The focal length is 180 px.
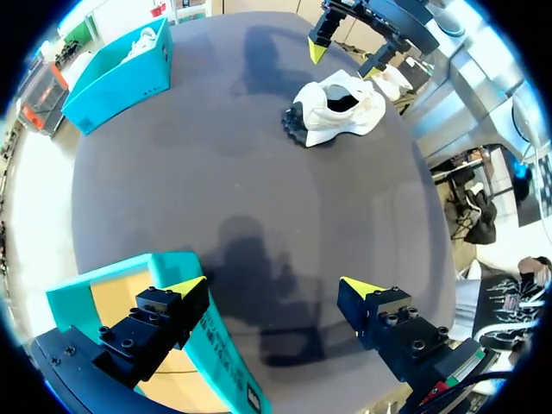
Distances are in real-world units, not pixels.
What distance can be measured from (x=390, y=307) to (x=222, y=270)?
9.97 inches

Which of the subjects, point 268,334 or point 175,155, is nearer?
point 268,334

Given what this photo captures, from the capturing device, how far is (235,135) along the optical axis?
32.2 centimetres

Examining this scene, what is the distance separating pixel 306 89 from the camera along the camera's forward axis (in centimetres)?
24.1

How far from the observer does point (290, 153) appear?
0.329 m

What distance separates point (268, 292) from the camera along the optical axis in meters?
0.273

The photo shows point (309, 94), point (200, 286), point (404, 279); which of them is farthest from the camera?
point (404, 279)

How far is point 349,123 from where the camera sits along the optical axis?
0.315m

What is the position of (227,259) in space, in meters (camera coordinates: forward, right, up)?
(0.275, -0.075, -0.076)

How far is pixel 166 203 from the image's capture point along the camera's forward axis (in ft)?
0.913

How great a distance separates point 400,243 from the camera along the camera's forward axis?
0.329m

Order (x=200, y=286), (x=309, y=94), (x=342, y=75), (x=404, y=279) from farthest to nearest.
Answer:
(x=404, y=279) > (x=342, y=75) > (x=309, y=94) > (x=200, y=286)

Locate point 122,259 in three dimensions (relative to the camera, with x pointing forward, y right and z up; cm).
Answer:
(24.2, -28.4, -9.0)

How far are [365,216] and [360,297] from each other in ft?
0.929

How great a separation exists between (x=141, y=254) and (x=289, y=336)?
0.297 m

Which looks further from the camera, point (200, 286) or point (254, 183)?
point (254, 183)

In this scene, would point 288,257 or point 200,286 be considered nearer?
point 200,286

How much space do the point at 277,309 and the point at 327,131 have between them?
33.3 cm

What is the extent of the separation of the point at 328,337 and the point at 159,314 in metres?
0.318

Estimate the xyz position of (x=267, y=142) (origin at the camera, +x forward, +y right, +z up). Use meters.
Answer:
(0.328, -0.013, 0.129)

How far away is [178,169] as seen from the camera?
29.3cm

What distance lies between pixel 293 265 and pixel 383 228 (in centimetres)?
20.4

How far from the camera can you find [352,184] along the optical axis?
337 mm
